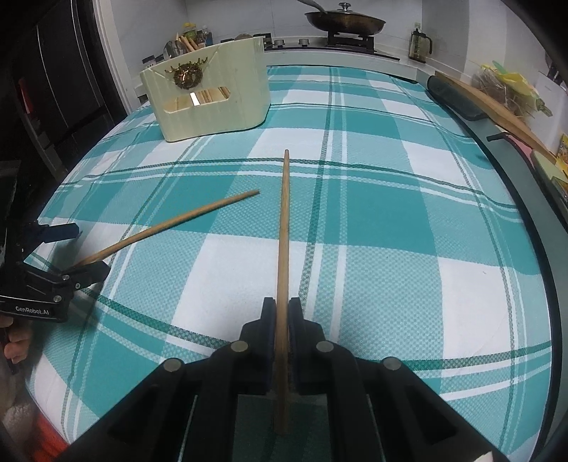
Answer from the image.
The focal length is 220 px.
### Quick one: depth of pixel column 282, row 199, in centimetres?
17.4

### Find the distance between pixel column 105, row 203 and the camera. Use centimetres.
21.1

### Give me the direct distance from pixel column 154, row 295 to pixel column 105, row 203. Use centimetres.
17.9

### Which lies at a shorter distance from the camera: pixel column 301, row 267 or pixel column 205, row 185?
pixel column 301, row 267

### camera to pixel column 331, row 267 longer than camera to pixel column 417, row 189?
Nope

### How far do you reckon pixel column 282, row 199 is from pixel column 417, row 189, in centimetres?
12.8

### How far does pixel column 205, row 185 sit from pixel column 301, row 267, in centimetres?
12.6

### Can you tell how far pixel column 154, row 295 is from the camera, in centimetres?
13.7

